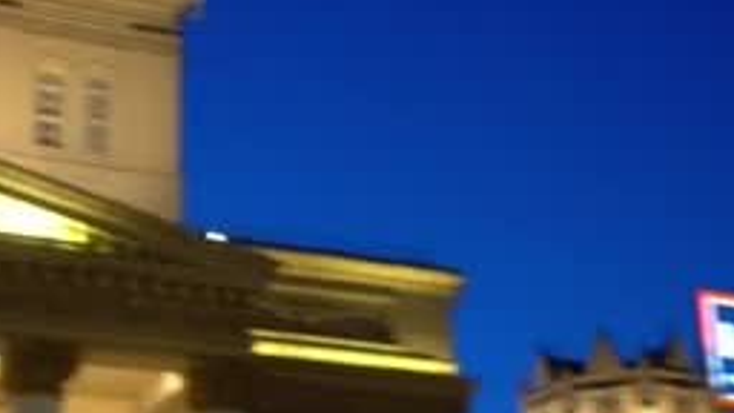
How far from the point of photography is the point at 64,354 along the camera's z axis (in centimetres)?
2818

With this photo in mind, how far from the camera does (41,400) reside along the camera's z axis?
27.8 meters

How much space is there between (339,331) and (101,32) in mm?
8216

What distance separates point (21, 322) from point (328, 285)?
29.5 feet

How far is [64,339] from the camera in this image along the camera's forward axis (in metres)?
28.3

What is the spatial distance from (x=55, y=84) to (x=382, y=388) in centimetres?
941

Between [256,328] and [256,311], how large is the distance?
194 centimetres

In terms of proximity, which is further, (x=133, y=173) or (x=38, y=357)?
(x=133, y=173)

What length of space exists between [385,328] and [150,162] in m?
6.06

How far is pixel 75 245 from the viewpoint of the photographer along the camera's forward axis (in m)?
28.5

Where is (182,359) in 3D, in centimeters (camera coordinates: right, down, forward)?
(-324, 268, 2943)

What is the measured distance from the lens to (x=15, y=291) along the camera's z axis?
28077 millimetres

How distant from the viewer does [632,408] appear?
74.5 meters

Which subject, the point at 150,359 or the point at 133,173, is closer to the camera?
the point at 150,359

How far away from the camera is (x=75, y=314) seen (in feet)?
93.6

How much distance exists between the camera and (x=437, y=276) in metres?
36.5

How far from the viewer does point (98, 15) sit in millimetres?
36311

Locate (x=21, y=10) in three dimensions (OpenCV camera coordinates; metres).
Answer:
(-7.27, -4.13, 35.59)

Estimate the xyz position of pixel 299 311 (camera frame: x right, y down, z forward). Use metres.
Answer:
(-1.40, 2.17, 34.97)

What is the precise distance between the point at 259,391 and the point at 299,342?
71.6 inches
